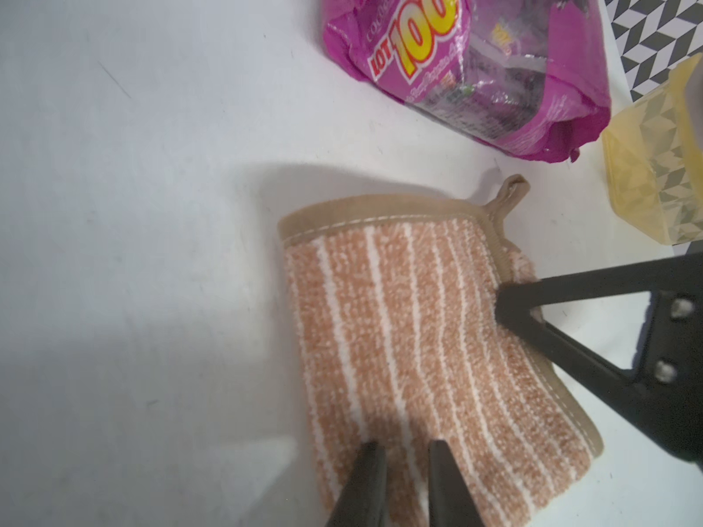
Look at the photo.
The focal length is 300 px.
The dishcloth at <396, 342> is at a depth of 4in.
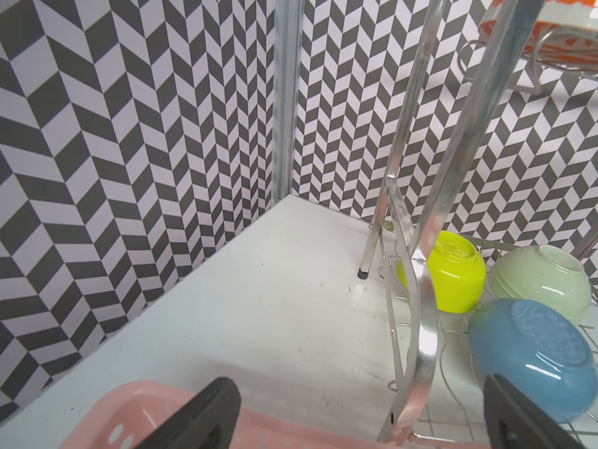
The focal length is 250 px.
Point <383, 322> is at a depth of 12in.
